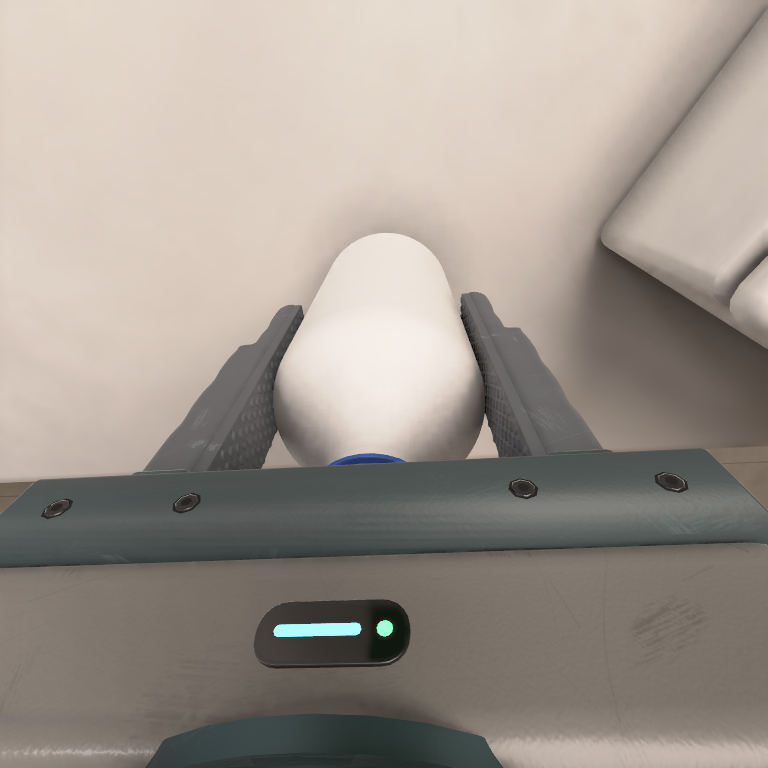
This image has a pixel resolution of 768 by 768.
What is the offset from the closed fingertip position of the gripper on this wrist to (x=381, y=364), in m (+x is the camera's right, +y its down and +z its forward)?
(0.000, 0.024, -0.082)

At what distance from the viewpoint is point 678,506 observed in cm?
6.6

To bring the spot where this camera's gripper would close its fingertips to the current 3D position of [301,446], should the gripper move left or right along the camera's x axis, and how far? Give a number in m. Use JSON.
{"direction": "left", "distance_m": 0.025}

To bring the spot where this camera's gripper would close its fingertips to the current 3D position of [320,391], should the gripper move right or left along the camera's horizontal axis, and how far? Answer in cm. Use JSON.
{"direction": "left", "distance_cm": 1.8}

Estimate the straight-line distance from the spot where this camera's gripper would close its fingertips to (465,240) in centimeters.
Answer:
11.5

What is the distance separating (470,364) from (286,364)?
0.196 feet

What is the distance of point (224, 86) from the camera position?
24.4 centimetres

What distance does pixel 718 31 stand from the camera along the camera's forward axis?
228mm

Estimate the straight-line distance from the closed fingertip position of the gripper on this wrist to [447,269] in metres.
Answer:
0.11

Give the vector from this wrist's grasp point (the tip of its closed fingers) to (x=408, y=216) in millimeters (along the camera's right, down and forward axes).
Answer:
(16, -79, 70)

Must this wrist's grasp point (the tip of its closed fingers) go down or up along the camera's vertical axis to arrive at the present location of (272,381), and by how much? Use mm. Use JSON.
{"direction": "down", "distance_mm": 29}

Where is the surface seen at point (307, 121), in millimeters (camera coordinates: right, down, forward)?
(-45, -155, 252)

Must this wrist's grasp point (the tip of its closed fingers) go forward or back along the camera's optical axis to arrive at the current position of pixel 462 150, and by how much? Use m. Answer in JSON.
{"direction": "forward", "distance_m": 0.051}

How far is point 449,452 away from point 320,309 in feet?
0.22

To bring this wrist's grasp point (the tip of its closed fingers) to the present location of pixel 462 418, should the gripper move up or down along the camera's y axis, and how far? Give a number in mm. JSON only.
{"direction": "down", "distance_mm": 41}

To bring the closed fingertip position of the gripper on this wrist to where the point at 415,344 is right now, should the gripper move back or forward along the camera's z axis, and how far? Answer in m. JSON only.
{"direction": "back", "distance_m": 0.078}

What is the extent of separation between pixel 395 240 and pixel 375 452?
0.15m

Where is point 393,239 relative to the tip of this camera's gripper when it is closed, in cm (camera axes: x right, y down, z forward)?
(0.6, -4.9, 2.5)

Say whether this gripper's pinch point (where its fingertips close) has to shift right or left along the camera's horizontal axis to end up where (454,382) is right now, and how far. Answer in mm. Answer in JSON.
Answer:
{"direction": "right", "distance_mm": 22}

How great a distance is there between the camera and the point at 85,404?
353 mm
